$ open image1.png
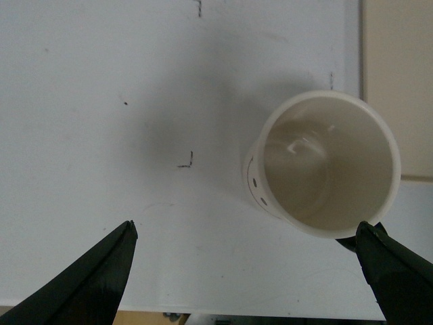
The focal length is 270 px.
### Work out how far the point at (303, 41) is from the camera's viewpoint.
10.9 inches

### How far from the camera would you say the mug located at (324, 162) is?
10.2 inches

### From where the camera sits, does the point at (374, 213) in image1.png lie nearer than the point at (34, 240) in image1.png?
yes

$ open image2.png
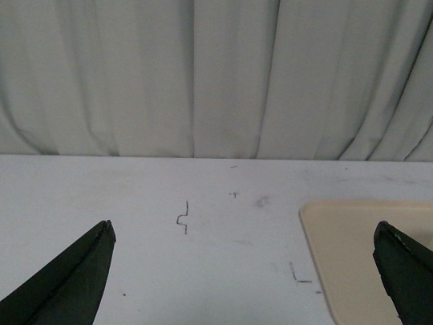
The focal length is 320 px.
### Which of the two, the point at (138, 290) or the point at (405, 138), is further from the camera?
the point at (405, 138)

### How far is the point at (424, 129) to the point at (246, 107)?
12.8 inches

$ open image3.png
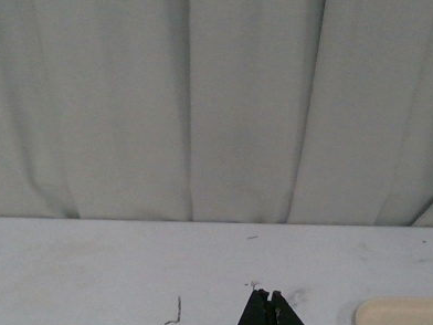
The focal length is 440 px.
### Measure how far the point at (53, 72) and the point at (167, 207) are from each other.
8.0 inches

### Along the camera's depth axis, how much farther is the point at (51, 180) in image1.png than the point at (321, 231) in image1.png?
3.0 inches

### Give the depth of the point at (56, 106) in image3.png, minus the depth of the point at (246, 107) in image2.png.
-3.3 inches

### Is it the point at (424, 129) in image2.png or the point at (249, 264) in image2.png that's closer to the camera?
the point at (249, 264) in image2.png

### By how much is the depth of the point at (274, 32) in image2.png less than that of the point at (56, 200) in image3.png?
3.3 inches

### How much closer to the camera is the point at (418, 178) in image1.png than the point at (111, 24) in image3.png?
5.7 inches

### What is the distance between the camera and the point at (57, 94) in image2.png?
20.4 inches

